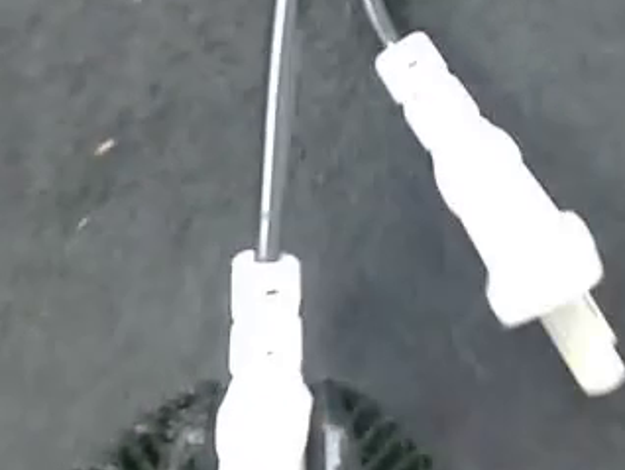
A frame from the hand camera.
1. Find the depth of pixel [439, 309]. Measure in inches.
5.4 inches
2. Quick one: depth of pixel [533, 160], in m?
0.129 meters
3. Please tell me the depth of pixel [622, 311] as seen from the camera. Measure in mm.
137 millimeters
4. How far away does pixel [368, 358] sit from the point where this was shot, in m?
0.141 meters
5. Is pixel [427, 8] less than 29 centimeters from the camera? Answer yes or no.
yes
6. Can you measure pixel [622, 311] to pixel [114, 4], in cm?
8.7 centimeters
